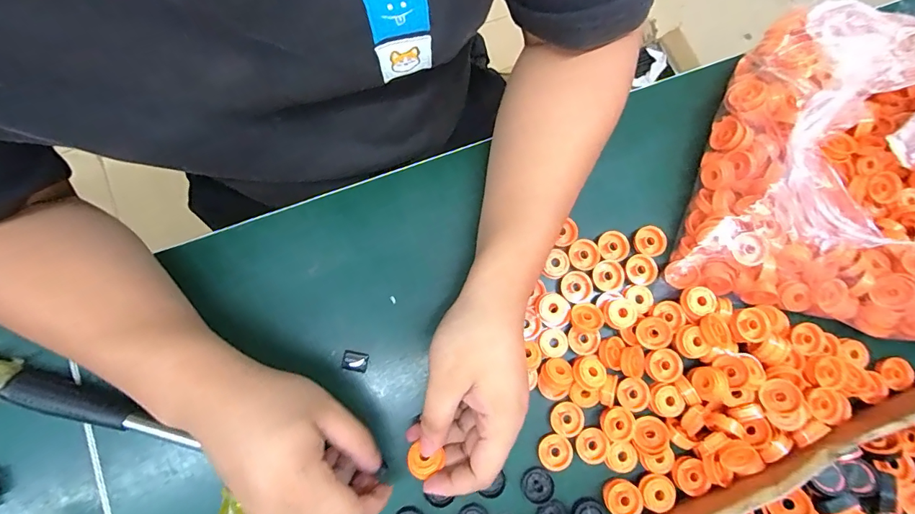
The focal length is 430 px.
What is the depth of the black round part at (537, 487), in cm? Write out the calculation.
Edge pixels: (537, 466), (537, 504)
Real size: about 2.9 cm
Size in pixels = 504 - 466 = 38 px
Depth = focal length * real size / size in pixels = 430 * 2.9 / 38 = 32.8 cm
